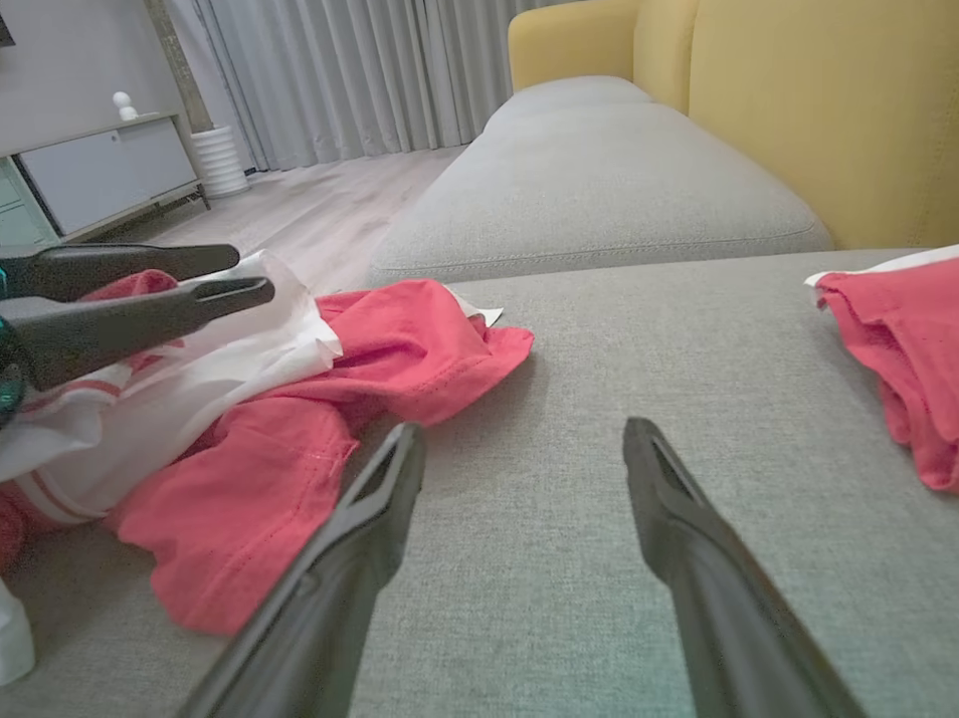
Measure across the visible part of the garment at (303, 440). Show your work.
Physical size ≈ 16.5 cm
Endpoints: (152, 583), (455, 298)
Apparent size = √((455 - 152)² + (583 - 298)²) = 416 px
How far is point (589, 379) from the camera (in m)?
0.25
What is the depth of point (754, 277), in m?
0.34
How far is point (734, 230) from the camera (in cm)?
52.6
